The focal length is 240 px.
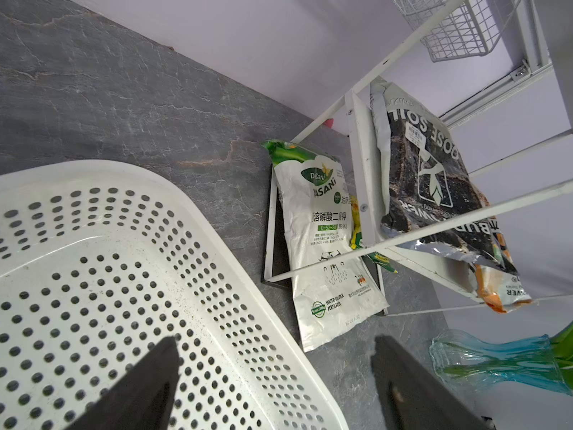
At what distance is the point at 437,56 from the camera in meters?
0.351

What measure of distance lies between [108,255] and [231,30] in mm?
355

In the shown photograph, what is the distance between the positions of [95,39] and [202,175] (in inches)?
8.00

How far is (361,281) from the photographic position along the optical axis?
42.8 centimetres

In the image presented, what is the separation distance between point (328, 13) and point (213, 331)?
1.553 ft

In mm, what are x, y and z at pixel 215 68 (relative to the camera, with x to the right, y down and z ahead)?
(-127, -243, 417)

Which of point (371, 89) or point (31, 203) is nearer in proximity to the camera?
point (31, 203)

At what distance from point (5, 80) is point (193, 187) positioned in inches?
7.71

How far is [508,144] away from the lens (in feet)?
2.113

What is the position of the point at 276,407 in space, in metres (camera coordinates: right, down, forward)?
(-0.012, 0.197, 0.266)

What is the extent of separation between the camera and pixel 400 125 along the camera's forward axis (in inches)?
10.97

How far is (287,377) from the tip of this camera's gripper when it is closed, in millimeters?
173

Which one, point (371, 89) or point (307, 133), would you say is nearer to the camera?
point (371, 89)

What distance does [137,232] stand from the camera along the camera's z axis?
0.233m

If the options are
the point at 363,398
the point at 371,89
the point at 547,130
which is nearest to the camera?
the point at 371,89

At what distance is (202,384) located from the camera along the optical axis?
23.8 cm

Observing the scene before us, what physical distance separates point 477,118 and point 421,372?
0.843 meters

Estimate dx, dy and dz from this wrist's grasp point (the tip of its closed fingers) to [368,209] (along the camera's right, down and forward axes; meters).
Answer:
(0.080, -0.055, 0.133)

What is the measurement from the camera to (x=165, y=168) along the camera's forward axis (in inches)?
11.56

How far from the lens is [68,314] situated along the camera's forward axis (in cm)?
19.2

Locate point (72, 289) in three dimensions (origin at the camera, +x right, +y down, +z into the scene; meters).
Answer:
(-0.183, 0.059, 0.196)

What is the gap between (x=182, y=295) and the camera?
0.824ft

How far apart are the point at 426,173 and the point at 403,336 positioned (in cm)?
36.7

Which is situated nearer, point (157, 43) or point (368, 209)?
point (368, 209)

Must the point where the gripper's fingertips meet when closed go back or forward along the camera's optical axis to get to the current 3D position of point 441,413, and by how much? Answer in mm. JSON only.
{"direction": "back", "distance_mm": 36}

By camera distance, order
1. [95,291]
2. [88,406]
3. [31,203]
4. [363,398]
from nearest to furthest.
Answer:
[31,203], [88,406], [95,291], [363,398]

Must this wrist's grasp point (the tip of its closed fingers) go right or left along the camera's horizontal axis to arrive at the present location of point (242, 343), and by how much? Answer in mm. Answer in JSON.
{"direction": "left", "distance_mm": 41}
